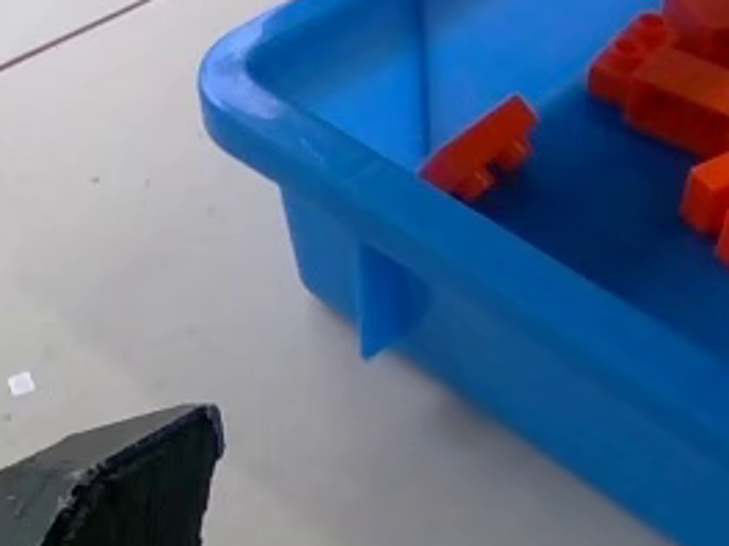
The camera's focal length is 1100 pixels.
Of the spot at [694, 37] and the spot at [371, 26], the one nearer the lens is the spot at [371, 26].
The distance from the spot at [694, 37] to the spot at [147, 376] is 7 in.
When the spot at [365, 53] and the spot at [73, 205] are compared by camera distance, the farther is the spot at [73, 205].
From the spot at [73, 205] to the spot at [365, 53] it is 3 in.
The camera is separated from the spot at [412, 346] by 9 in.
